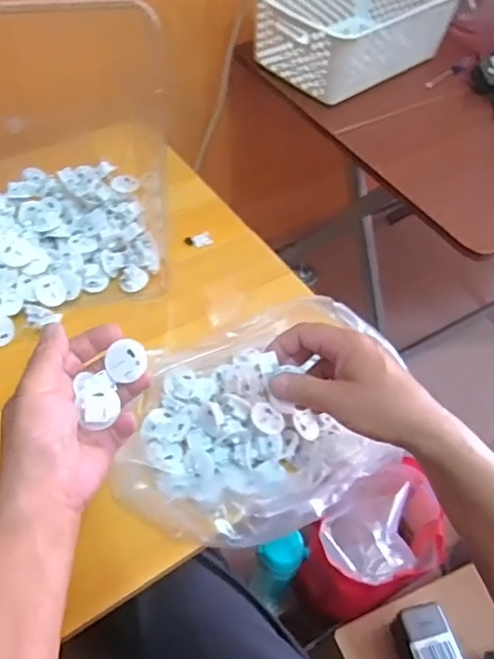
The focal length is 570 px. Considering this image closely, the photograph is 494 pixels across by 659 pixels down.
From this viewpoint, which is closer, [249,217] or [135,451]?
[135,451]

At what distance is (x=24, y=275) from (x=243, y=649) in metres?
0.421

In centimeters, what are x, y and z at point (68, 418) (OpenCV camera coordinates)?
(-12.0, 5.9, 38.1)

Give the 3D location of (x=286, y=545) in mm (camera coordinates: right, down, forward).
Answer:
(52, 288, 772)

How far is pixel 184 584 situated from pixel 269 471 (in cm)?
12.2

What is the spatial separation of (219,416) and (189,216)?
1.022ft

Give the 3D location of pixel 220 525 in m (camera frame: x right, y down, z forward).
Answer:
(-0.021, 0.155, 0.453)

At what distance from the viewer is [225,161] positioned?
3.631 ft

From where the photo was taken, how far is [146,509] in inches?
18.60

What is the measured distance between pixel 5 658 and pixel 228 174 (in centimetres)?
94.9

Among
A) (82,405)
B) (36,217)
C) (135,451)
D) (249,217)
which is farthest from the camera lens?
(249,217)

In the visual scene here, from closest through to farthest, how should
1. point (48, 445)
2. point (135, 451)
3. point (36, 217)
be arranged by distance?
point (48, 445) → point (135, 451) → point (36, 217)

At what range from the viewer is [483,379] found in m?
1.309

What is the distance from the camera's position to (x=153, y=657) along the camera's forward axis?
0.479 metres

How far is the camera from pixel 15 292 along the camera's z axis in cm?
60.3

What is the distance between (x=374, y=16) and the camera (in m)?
1.005

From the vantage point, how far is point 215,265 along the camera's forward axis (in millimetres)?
679

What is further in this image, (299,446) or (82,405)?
(299,446)

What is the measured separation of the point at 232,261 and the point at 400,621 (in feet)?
1.520

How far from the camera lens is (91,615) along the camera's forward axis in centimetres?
42.9

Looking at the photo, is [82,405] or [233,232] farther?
[233,232]

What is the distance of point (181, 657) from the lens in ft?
1.571

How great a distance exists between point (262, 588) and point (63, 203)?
651mm
